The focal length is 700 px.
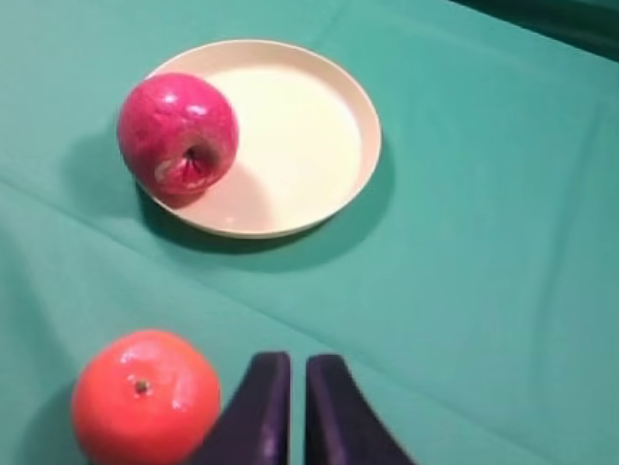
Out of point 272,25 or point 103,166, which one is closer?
point 103,166

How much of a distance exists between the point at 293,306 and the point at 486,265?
0.14m

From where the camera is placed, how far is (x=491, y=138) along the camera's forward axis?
550mm

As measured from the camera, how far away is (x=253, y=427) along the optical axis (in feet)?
0.30

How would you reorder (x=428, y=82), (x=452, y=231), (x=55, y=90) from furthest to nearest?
(x=428, y=82), (x=55, y=90), (x=452, y=231)

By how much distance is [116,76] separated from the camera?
54.8 centimetres

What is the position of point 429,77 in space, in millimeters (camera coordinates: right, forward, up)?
(99, 581, 128)

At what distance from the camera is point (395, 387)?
42.7cm

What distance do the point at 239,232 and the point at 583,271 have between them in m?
0.24

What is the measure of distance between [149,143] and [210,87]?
0.176ft

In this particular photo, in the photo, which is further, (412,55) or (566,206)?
(412,55)

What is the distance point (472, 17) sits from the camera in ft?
2.07

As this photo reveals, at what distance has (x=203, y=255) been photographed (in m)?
0.47

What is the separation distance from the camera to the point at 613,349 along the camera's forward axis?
18.00 inches

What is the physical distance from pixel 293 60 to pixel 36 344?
11.36 inches

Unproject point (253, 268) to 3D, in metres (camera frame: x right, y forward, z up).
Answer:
(-0.037, 0.463, -0.024)

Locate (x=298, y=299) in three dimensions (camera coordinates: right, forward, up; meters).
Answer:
(-0.007, 0.453, -0.043)

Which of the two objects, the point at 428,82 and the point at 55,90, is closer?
the point at 55,90

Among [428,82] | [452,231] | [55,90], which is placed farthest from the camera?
[428,82]

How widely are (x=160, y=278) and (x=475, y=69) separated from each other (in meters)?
0.32

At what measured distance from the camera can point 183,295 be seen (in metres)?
0.45

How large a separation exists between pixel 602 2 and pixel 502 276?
0.30 meters

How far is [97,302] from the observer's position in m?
0.44
